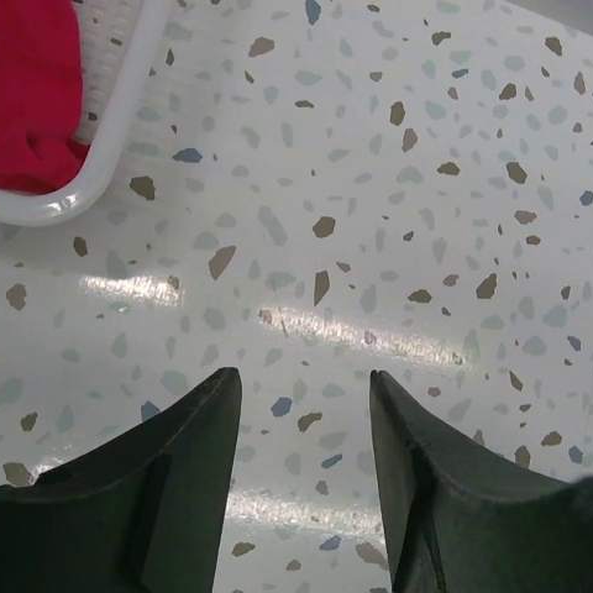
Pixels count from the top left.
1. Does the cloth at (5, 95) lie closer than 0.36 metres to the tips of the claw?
yes
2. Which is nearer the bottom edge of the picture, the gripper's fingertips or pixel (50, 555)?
pixel (50, 555)
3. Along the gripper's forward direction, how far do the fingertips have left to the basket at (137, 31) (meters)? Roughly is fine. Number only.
0.18
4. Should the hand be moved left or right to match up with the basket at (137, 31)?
left
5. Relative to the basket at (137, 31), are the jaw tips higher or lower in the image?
lower
